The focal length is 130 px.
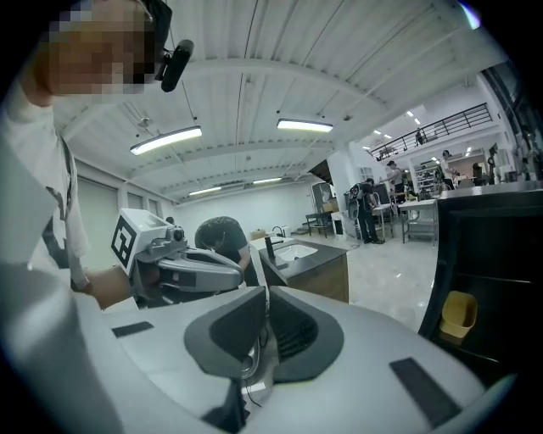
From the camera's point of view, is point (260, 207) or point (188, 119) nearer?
point (188, 119)

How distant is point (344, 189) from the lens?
11.227 feet

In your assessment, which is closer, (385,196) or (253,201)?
(385,196)

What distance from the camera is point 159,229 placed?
0.144m

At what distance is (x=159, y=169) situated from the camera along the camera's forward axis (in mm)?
2173

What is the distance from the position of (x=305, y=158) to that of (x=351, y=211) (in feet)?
7.971

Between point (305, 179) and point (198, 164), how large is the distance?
3.621m

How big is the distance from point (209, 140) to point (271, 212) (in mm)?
2941

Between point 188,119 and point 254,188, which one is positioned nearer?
point 188,119

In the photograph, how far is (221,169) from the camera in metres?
3.460

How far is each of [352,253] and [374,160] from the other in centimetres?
420.9

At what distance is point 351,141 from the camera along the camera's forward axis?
2.890 m

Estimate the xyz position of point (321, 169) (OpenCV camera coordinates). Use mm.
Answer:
(1887, -1870, 4285)

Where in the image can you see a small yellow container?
(458, 315)

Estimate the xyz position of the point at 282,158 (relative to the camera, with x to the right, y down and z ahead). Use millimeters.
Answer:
(402, -1946, 3744)

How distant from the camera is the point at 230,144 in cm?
255.0

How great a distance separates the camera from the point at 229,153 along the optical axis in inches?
102.11

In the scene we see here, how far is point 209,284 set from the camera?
0.128m
